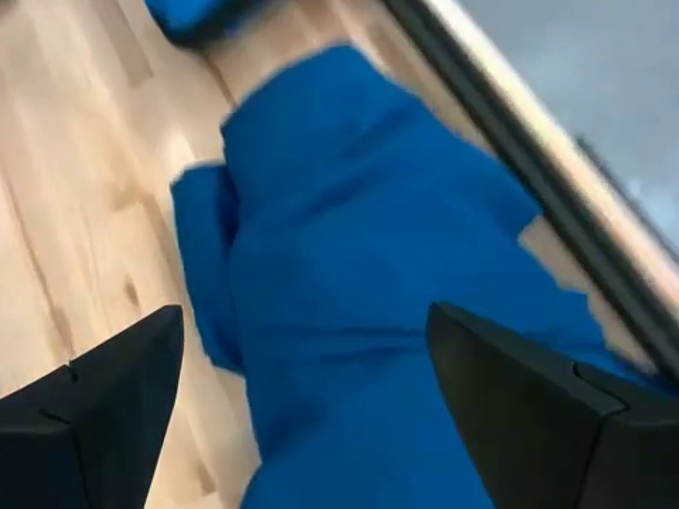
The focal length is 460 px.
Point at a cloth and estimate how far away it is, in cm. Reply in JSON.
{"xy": [354, 221], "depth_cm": 24.3}
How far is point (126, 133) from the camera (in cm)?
39.2
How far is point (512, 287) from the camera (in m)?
0.235
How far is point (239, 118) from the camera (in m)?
0.302
